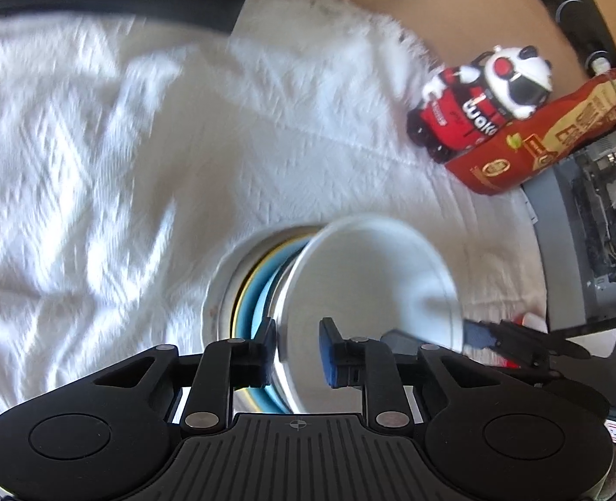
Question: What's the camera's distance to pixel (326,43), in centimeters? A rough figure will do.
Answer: 33 centimeters

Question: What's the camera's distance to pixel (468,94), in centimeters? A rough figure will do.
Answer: 35 centimeters

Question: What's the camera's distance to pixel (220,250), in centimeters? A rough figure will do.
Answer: 27 centimeters

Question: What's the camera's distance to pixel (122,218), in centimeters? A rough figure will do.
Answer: 21 centimeters

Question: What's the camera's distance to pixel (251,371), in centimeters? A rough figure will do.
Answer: 10 centimeters

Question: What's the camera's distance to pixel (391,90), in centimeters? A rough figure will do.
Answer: 40 centimeters

